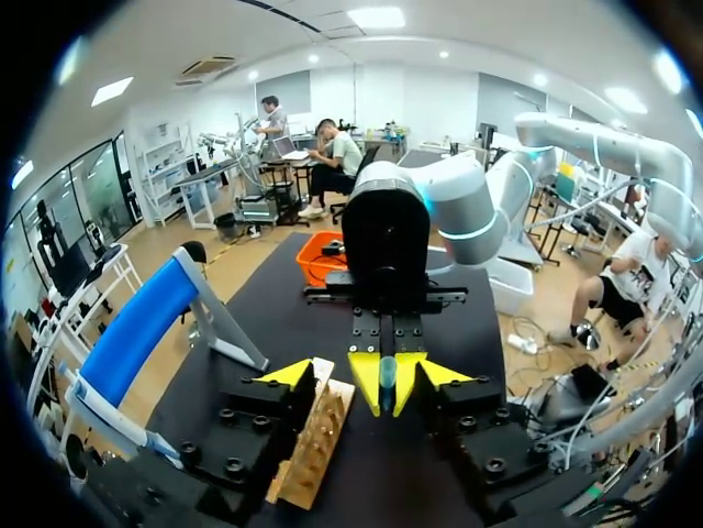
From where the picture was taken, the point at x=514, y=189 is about 0.32 metres away.
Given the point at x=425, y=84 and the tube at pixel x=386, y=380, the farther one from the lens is the point at x=425, y=84.
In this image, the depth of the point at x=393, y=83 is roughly 3.61 metres.
